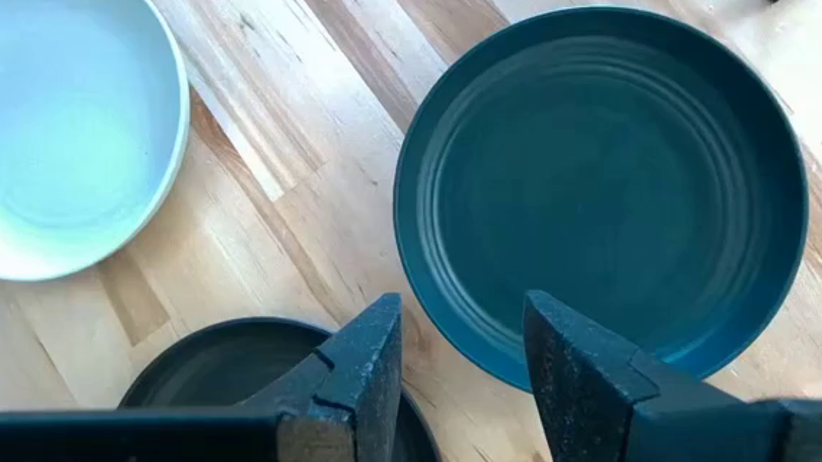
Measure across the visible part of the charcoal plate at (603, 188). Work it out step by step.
Actual span ≈ 19.8 cm
Edge pixels: (393, 212), (807, 179)
Span in the image = √((807 − 393)² + (212 − 179)²) = 415 px
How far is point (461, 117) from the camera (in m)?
0.254
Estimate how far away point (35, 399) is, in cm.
29.3
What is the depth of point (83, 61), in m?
0.299
